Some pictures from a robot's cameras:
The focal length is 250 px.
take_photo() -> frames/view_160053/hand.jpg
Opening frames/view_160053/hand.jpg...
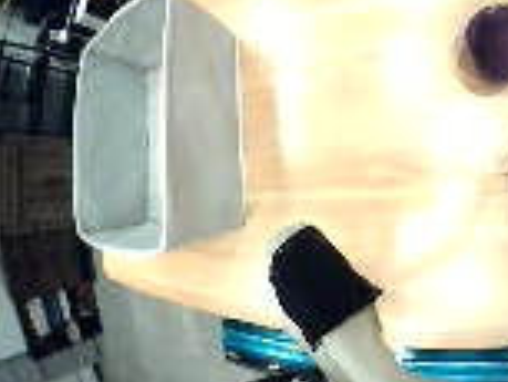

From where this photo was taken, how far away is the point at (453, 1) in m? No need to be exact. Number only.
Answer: 0.22
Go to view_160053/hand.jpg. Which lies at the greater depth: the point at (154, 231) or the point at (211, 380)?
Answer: point at (211, 380)
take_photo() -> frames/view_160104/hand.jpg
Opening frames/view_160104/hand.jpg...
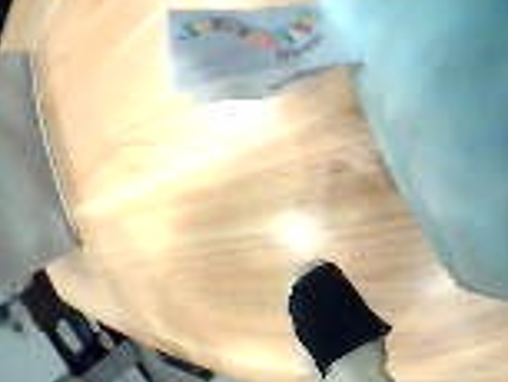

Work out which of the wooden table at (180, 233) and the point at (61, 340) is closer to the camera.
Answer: wooden table at (180, 233)
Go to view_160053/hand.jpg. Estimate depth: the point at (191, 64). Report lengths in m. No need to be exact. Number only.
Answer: 0.28
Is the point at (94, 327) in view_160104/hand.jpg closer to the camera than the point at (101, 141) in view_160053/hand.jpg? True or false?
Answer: false
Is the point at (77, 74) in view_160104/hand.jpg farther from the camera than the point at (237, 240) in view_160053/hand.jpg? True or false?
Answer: false
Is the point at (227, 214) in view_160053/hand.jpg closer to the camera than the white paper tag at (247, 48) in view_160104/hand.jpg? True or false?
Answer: false
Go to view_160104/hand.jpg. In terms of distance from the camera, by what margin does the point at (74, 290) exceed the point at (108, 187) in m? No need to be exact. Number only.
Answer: 0.23
